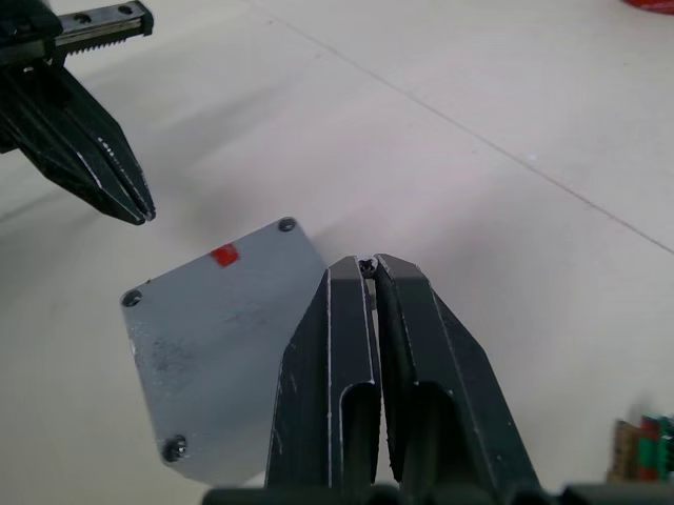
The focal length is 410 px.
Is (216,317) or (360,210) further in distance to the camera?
(360,210)

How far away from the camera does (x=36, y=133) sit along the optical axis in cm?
14.7

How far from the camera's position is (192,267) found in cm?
16.4

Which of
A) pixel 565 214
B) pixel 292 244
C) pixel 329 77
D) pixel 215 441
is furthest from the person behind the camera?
pixel 329 77

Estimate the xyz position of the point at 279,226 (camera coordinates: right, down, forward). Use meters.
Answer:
(-0.025, -0.010, 0.175)

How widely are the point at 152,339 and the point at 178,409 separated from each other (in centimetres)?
2.9

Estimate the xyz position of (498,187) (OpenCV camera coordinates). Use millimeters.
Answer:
(100, -40, 258)

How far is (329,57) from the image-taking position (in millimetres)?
377

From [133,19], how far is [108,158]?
6.3 centimetres

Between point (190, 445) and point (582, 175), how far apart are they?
0.864ft

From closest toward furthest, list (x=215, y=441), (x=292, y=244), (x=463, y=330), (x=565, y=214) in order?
(x=463, y=330) → (x=215, y=441) → (x=292, y=244) → (x=565, y=214)

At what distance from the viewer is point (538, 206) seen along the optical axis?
24.6 centimetres

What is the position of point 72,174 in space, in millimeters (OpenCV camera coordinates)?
(-98, -28, 149)

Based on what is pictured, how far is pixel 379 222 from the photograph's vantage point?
24.8cm

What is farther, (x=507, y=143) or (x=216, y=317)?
(x=507, y=143)

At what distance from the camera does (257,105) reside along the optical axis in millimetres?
337

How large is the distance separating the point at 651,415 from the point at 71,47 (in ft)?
0.92

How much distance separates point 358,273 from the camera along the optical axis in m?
0.08

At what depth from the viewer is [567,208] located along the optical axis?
243mm

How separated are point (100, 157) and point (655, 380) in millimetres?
249

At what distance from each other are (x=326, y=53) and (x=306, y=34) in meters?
0.05

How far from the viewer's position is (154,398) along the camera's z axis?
0.13 m

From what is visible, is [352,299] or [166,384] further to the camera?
[166,384]
